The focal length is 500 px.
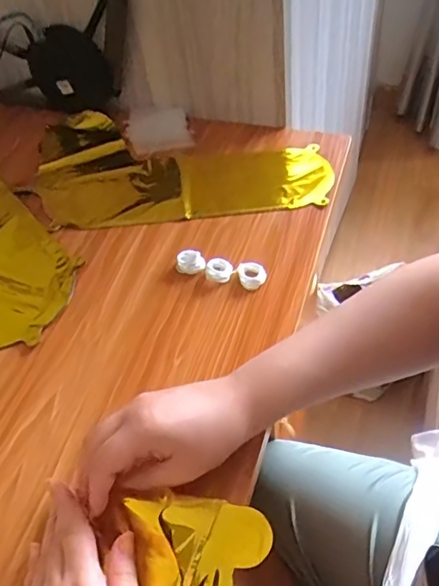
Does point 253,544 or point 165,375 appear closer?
point 253,544

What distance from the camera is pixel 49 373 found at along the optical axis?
0.48 metres

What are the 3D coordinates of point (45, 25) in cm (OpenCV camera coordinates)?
(-22.9, -35.2, 70.7)

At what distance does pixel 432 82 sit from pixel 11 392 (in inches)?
68.31

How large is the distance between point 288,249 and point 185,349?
6.48 inches

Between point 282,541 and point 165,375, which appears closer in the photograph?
point 165,375

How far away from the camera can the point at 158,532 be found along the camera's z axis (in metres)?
0.34

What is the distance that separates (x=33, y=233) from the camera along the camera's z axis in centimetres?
60.6

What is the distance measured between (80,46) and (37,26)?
0.06 metres

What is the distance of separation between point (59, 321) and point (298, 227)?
27.8 cm

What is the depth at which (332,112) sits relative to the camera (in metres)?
1.30

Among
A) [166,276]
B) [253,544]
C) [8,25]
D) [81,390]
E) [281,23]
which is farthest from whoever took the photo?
[8,25]

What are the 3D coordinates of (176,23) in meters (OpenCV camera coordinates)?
(-0.051, -0.329, 0.645)

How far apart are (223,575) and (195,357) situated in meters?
0.20

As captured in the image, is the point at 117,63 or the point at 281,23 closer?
the point at 281,23

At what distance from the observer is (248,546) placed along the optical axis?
328 millimetres

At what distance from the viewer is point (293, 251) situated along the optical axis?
0.55 meters

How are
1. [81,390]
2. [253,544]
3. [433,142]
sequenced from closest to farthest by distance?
[253,544]
[81,390]
[433,142]

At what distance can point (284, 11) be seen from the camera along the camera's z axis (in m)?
0.64

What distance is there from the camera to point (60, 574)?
0.33m

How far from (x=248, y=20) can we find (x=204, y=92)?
117mm

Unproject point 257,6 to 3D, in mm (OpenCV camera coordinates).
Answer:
(44, -325, 596)

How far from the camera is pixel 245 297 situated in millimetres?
517
